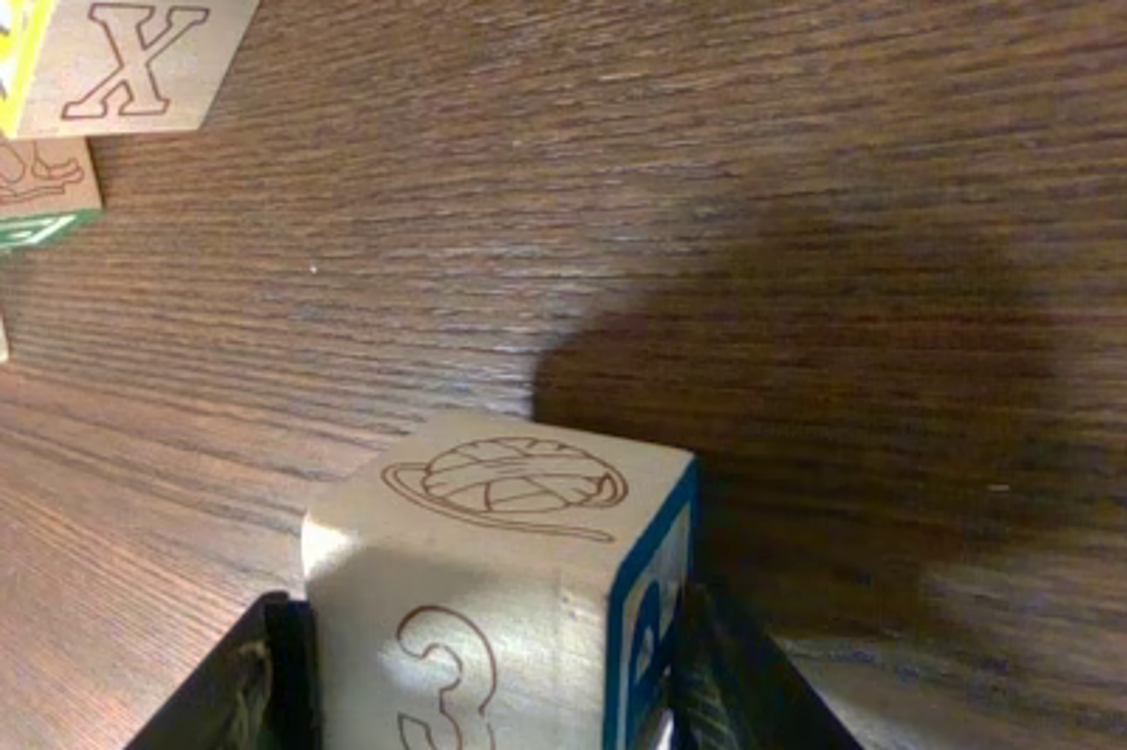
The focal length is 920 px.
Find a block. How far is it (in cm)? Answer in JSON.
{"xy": [502, 539], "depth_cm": 8.3}
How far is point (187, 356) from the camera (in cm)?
16.4
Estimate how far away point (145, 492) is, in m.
0.185
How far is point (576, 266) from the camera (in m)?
0.104
